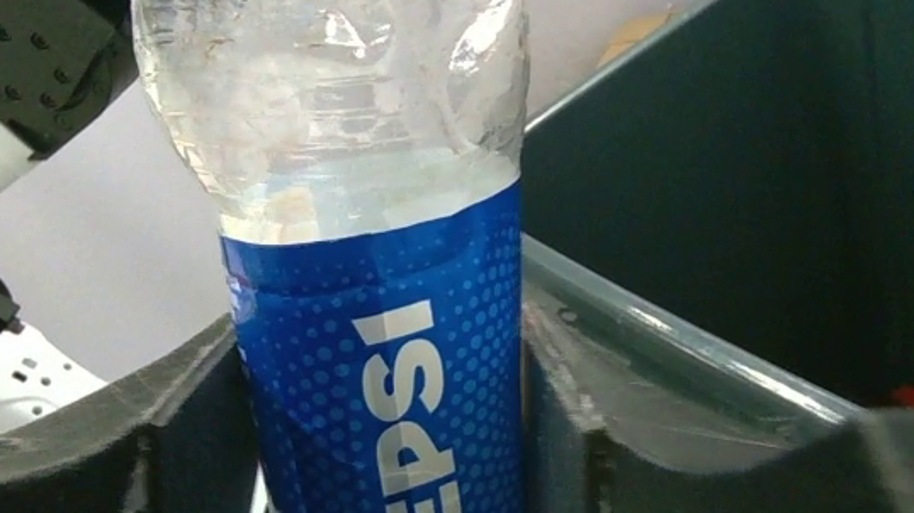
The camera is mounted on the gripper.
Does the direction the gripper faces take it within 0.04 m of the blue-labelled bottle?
No.
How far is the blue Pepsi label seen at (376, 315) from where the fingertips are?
0.046 m.
